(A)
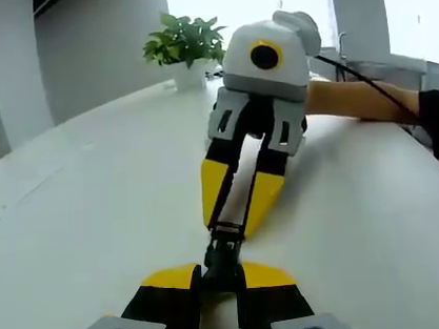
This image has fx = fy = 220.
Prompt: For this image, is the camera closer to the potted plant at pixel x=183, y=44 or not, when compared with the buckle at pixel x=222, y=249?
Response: no

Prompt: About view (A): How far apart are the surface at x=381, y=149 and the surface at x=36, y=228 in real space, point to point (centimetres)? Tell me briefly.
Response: The distance is about 41.8 centimeters.

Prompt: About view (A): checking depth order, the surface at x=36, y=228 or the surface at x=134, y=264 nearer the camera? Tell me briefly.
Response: That would be the surface at x=134, y=264.

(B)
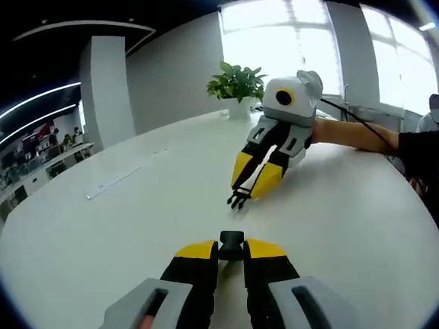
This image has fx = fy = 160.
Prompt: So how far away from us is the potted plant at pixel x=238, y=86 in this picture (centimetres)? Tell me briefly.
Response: About 82.3 centimeters from the camera.

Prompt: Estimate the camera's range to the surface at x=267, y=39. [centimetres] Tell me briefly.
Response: 173.8 centimeters, roughly.

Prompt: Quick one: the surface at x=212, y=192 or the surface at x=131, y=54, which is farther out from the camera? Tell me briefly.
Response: The surface at x=131, y=54 is the farther one.

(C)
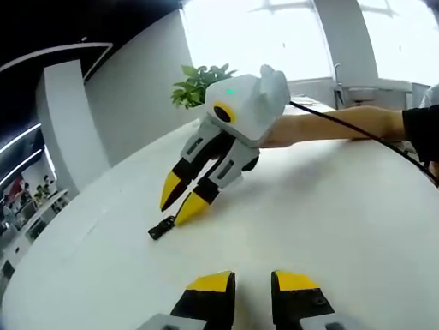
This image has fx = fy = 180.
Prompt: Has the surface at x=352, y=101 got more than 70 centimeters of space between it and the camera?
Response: yes

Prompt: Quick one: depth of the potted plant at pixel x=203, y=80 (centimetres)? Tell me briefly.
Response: It's 84.6 centimeters away.

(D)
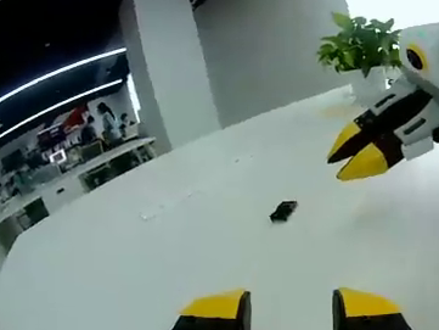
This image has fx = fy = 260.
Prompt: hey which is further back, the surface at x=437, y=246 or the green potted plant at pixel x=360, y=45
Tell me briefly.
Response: The more distant is the green potted plant at pixel x=360, y=45.

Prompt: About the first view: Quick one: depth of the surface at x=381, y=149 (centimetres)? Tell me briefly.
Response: Roughly 23.2 centimeters.

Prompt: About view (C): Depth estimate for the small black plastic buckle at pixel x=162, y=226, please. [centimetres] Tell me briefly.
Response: I'd say 21.1 centimeters.

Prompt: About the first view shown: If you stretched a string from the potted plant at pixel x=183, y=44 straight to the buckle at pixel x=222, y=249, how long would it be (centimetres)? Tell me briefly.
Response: Best guess: 84.8 centimeters.

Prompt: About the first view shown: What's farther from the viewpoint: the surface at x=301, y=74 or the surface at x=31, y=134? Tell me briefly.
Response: The surface at x=31, y=134, I'd say.

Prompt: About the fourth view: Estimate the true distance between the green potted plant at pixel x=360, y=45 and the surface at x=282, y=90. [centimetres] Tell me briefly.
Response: About 197.4 centimeters.

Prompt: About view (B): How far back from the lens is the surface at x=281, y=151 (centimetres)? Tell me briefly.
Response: Approximately 19.7 centimeters.

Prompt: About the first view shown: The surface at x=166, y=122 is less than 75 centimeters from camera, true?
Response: yes

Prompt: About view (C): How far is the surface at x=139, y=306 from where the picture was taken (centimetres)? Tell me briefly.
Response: It's roughly 11.3 centimeters from the lens.

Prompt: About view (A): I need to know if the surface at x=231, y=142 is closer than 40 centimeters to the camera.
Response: yes

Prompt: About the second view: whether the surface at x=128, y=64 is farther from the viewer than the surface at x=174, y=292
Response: yes

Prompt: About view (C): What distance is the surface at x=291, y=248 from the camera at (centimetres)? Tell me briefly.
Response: That's 12.9 centimeters.

